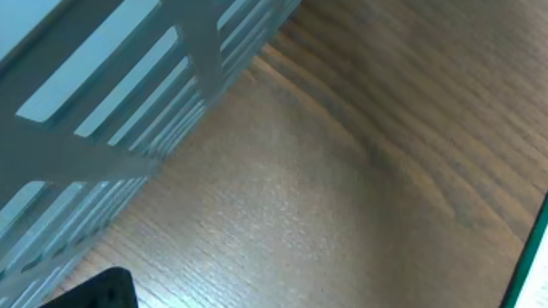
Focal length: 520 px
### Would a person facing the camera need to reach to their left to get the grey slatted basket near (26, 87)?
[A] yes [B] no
B

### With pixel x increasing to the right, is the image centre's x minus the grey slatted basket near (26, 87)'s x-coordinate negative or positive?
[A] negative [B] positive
B

